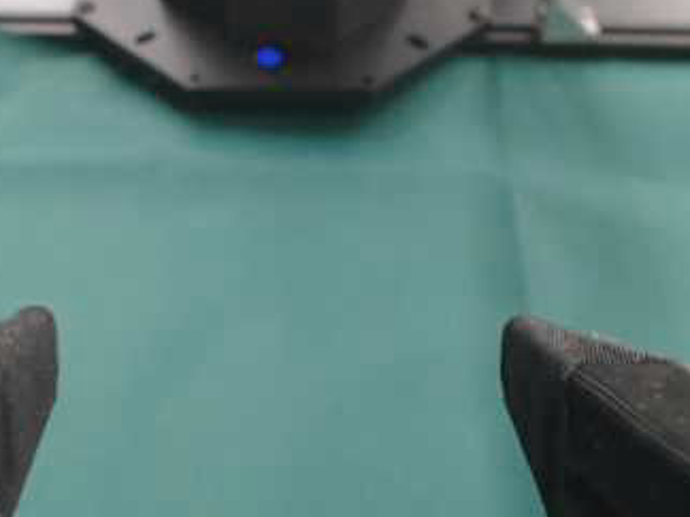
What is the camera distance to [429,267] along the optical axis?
0.546 meters

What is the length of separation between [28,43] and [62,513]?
0.269m

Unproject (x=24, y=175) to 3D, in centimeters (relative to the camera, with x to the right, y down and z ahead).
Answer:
(-13.7, -3.6, 57.3)

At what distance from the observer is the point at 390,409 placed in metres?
0.491

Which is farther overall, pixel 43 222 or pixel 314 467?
pixel 43 222

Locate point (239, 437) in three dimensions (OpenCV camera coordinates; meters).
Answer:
(-0.037, 0.064, 0.479)

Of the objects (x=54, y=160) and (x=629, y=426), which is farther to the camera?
(x=54, y=160)

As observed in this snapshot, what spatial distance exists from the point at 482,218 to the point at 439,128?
0.198ft

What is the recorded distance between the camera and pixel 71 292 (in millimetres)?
525

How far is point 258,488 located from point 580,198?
7.98 inches

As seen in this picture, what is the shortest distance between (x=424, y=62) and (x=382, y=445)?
20.9cm

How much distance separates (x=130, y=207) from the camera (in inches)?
22.09

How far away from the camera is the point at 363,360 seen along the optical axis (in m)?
0.508

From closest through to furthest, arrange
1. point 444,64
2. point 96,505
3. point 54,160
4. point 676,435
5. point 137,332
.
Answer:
point 676,435, point 96,505, point 137,332, point 54,160, point 444,64

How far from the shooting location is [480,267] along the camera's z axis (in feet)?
1.795

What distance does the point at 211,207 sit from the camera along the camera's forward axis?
1.849 ft

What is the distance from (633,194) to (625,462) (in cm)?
46.6

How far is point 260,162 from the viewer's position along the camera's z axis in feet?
1.922

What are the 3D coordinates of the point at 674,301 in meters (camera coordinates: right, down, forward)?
(0.129, 0.017, 0.539)

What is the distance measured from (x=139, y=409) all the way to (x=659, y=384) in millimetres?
370

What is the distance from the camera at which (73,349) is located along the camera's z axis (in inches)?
19.83

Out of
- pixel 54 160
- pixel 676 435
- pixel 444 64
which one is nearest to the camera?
pixel 676 435
